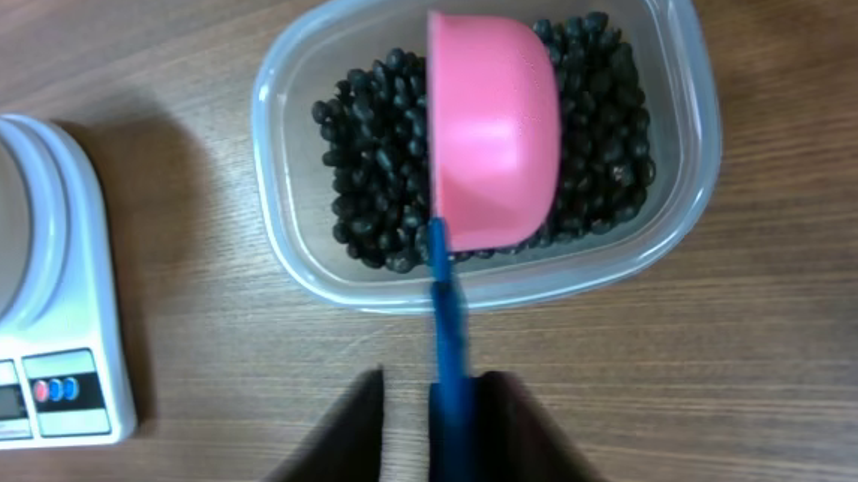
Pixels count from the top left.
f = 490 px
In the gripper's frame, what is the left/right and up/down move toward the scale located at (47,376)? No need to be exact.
0.25 m to the left, 0.15 m down.
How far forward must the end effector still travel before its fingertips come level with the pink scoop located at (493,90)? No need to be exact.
0.08 m.
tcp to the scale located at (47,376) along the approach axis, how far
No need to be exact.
0.16 m.
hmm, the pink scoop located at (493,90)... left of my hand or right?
Right.
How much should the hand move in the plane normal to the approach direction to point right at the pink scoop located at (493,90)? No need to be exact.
0.02 m to the right, 0.04 m up.
